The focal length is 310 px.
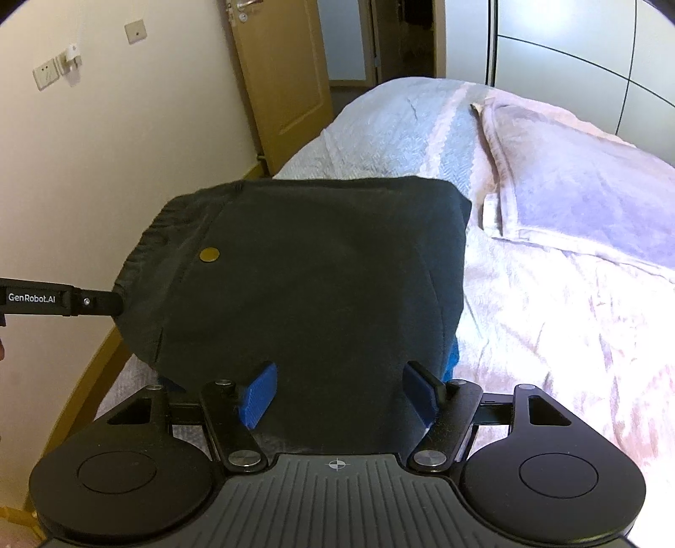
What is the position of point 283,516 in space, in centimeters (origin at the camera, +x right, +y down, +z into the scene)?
(-0.8, 3.5, 4.0)

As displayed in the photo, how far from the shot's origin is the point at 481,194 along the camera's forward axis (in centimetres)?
42.0

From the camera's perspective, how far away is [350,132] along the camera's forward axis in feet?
1.77

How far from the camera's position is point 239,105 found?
1.19 meters

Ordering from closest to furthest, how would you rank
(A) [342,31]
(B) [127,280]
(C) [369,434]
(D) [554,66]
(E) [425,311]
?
(C) [369,434] → (E) [425,311] → (B) [127,280] → (D) [554,66] → (A) [342,31]

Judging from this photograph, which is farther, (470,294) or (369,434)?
(470,294)

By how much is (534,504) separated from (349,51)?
2885 millimetres

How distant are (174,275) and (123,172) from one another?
0.99 metres

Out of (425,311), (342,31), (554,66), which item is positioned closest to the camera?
(425,311)

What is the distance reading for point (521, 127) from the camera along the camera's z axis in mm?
462

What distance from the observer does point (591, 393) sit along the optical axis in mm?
265

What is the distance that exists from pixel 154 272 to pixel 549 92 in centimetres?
193.7

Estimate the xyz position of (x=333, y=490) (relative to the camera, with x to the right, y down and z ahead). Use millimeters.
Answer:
(0, 34, 47)

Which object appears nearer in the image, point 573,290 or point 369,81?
point 573,290

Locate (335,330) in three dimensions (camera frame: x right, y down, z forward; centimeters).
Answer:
(0.1, 2.1, 17.9)

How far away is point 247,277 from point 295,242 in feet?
0.15

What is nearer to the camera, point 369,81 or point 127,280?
point 127,280

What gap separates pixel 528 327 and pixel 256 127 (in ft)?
4.76

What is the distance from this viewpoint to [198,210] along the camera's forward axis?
288 millimetres

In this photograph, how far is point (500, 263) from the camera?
15.59 inches

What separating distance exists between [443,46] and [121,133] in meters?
1.58

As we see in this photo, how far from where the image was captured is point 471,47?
1.16 m

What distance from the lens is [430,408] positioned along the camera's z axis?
0.284 ft
